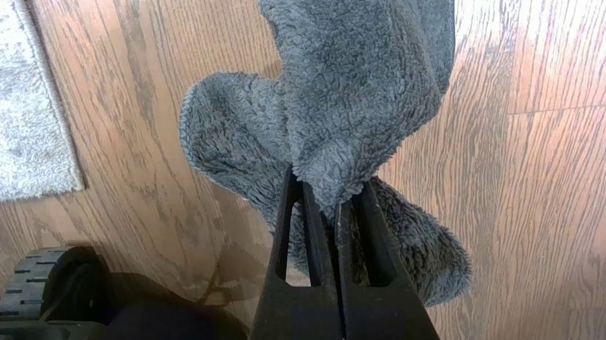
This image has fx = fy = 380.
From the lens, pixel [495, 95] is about 0.45 m away.
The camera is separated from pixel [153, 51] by 0.43 m.
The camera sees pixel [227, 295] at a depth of 0.56 m.
